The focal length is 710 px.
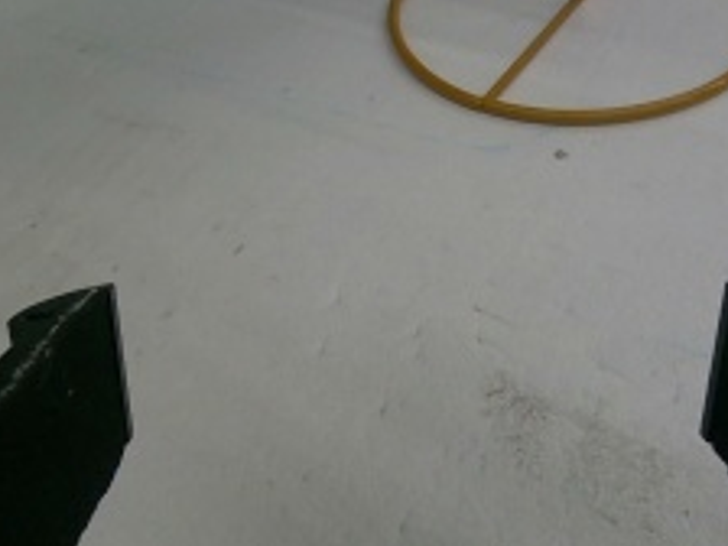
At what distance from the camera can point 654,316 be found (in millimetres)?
203

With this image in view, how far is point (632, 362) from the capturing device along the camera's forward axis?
195mm

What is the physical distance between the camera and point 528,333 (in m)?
0.206

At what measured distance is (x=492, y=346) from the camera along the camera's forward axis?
204 mm

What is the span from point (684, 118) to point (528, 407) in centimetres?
13.1

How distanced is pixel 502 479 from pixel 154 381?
0.105 m

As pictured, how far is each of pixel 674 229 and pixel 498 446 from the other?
0.093 metres

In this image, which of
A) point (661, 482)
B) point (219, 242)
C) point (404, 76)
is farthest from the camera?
point (404, 76)

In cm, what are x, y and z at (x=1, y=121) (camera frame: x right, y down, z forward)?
(-16.3, -6.8, 31.2)

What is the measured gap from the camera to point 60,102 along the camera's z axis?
0.314 metres

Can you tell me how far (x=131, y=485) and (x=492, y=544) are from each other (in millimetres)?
97

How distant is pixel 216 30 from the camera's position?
33.4 centimetres

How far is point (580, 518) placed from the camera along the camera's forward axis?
17.0cm

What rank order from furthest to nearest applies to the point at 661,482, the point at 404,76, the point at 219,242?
the point at 404,76
the point at 219,242
the point at 661,482

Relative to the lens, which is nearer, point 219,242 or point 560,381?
point 560,381

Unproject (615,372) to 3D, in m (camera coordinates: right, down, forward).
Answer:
(0.068, 0.027, 0.194)

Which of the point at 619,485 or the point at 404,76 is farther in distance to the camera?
the point at 404,76

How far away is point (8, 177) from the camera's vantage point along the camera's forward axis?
0.935 feet

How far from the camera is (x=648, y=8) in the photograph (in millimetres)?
298

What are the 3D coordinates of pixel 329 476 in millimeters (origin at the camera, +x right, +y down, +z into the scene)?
(-9, 54, 185)

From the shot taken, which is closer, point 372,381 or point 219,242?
point 372,381

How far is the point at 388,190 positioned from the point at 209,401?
0.097 metres

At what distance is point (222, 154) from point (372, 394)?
0.410 feet
